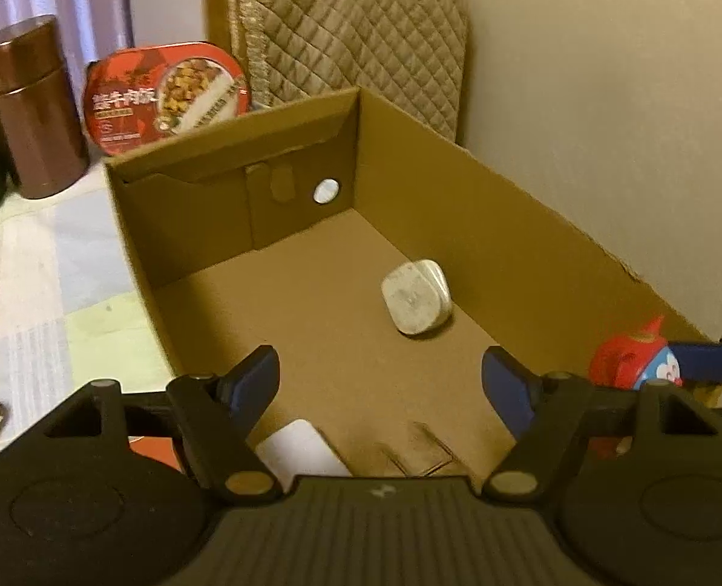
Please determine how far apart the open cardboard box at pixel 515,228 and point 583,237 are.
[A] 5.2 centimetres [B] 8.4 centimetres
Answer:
A
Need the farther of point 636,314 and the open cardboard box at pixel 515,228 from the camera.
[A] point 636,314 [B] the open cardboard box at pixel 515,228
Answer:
B
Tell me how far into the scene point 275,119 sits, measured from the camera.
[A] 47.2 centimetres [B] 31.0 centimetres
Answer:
B
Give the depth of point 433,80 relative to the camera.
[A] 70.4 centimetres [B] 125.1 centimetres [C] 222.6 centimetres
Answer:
A
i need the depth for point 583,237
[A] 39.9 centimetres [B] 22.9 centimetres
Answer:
B
